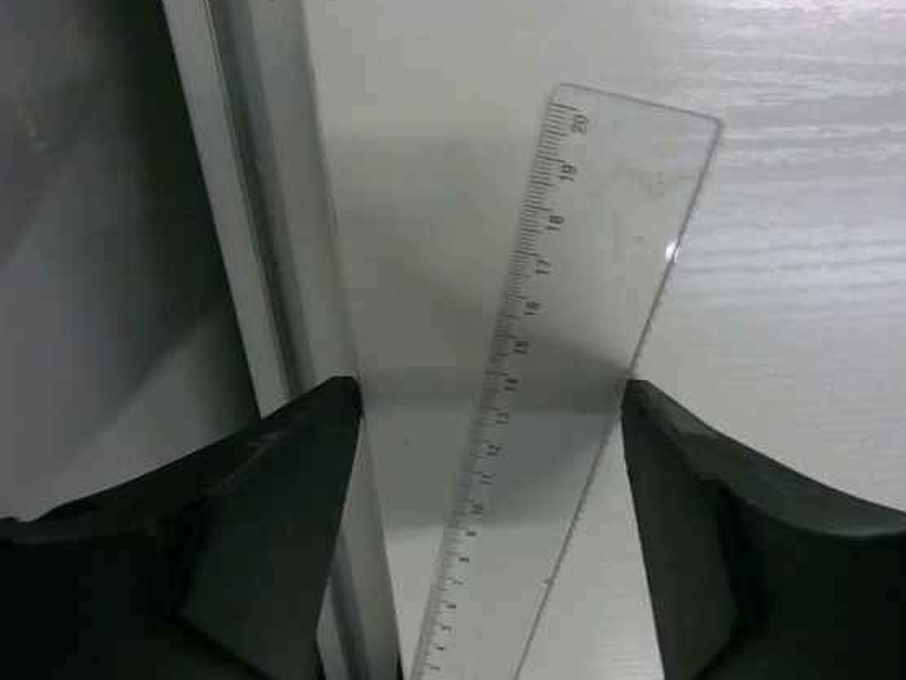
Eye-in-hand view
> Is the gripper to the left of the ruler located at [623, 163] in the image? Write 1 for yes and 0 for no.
1
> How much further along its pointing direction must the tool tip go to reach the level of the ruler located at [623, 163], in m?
0.021 meters
